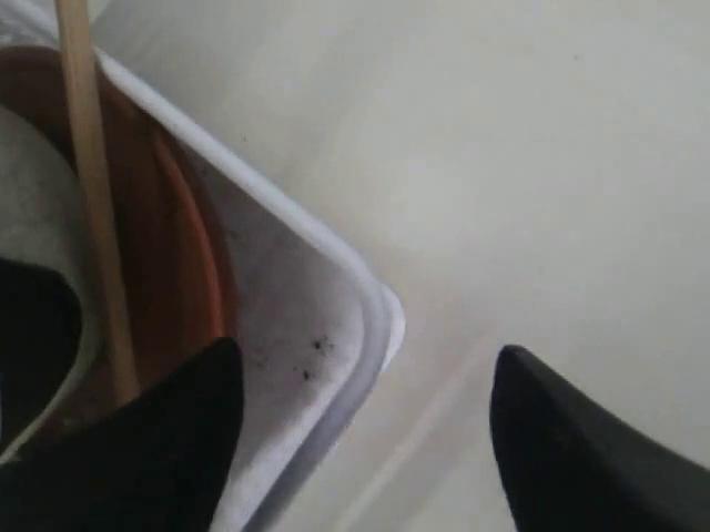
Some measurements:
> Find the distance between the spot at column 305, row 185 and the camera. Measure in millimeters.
213 millimeters
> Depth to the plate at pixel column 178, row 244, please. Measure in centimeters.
14.4 centimeters
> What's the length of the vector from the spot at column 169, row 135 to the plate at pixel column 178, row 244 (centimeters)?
2.8 centimeters
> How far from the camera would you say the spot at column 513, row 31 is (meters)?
0.202 meters
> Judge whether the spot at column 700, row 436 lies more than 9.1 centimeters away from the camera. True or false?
true
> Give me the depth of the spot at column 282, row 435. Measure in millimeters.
195 millimeters
